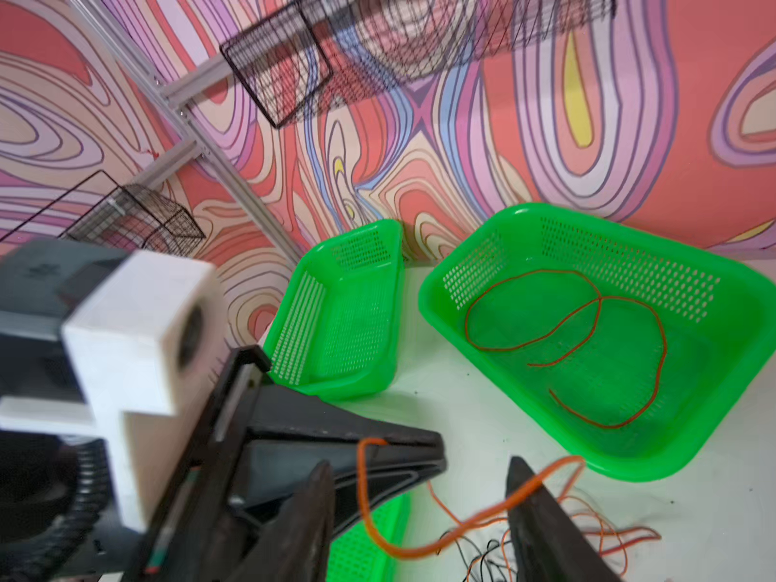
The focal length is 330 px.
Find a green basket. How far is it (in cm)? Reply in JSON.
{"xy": [722, 310], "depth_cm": 36.6}
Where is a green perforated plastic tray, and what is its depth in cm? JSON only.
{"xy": [360, 562], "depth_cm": 40.3}
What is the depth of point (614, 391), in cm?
40.5
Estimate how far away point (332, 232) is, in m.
0.825
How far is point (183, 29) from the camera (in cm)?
56.4
